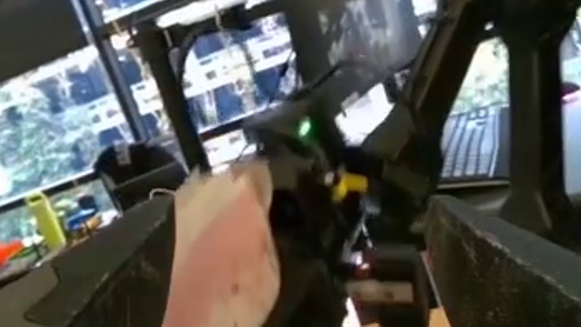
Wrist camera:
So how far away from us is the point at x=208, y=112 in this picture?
118.7 inches

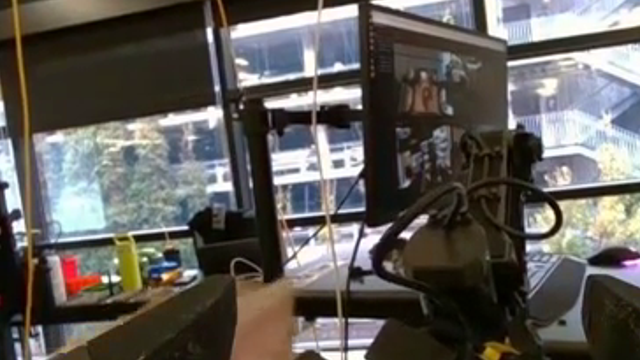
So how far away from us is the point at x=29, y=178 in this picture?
142.7 inches

